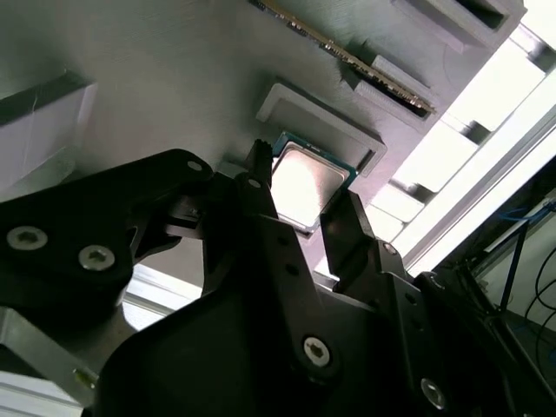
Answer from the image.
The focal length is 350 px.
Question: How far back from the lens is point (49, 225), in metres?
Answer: 0.069

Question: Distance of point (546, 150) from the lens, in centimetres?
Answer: 17.2

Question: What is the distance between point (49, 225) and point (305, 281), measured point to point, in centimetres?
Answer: 5.6

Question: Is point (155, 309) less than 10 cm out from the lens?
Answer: No

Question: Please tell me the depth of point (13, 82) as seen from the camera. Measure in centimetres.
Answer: 15.0

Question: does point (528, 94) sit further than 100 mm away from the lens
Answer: Yes

